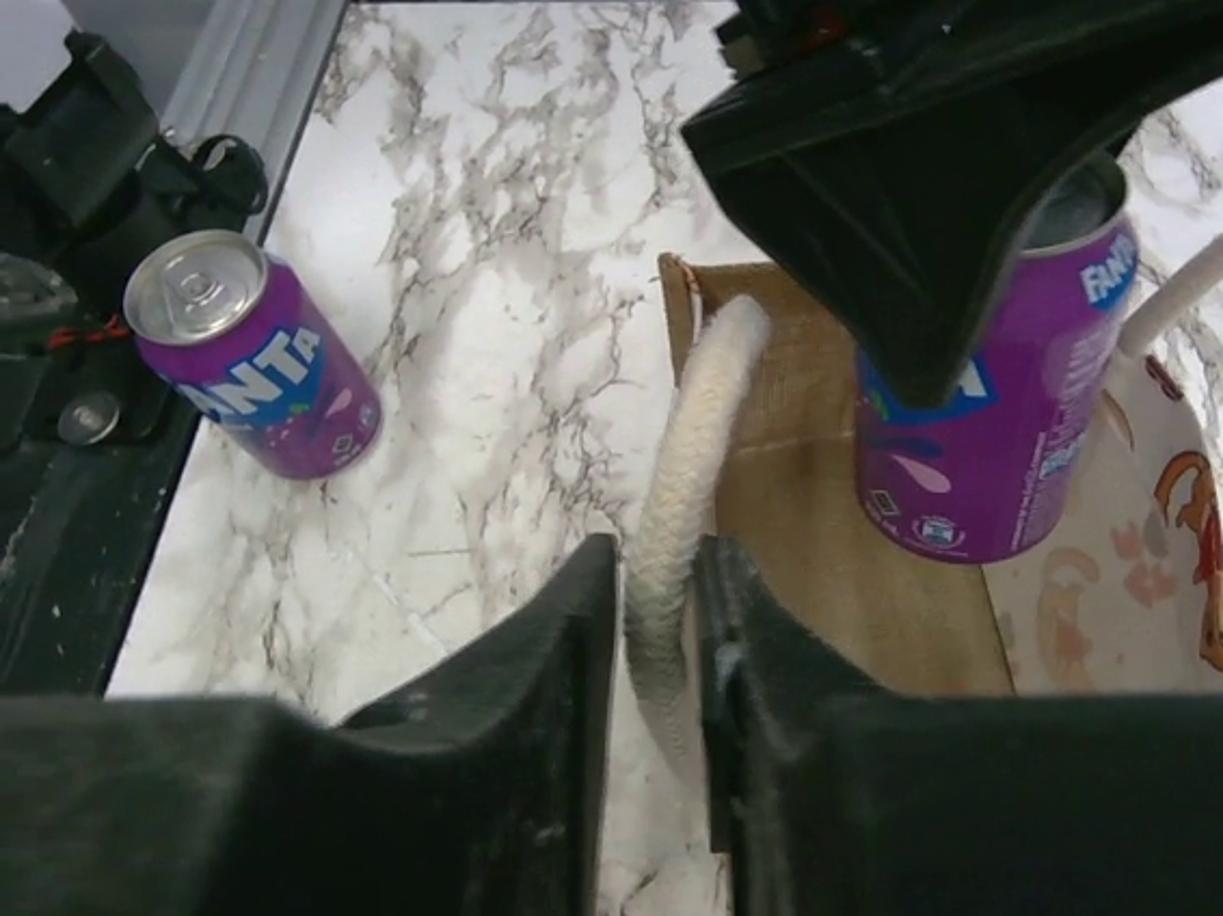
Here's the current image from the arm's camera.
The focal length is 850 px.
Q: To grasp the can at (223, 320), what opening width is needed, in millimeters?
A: 62 millimeters.
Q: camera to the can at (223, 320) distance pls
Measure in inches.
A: 12.5 inches.
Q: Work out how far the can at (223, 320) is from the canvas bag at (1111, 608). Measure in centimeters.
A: 33.6 centimeters.
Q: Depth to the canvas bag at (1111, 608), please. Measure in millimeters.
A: 288 millimeters.
